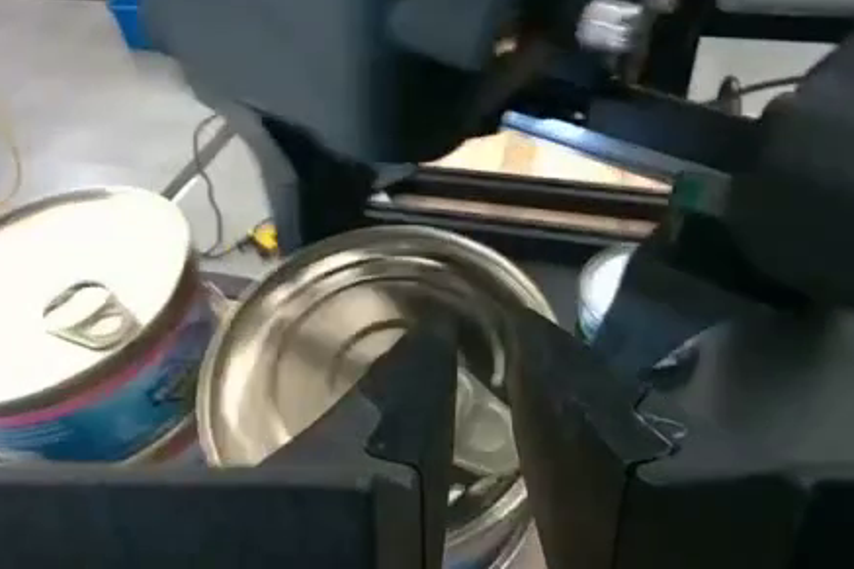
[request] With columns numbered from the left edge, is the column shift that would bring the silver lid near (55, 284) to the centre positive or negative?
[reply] positive
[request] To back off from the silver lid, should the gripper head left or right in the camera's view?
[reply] right
